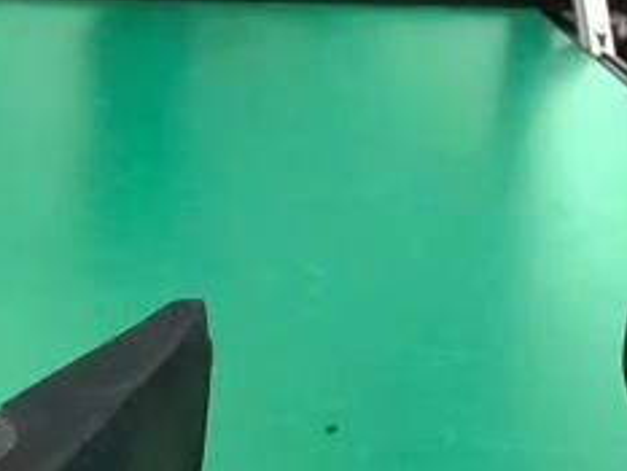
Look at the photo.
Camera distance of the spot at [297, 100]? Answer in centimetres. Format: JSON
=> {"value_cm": 62.4}
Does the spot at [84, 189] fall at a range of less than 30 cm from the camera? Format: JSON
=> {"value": false}
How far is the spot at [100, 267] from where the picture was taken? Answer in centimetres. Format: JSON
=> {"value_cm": 43.9}
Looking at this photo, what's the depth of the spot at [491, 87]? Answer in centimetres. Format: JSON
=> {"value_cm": 67.2}
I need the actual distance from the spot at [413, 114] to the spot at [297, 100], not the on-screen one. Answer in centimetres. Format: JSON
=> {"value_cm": 8.3}
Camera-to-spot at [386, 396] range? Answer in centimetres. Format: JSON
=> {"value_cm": 37.3}
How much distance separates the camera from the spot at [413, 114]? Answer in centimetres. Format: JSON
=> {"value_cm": 61.6}
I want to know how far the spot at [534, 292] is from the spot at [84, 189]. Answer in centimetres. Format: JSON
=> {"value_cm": 25.5}
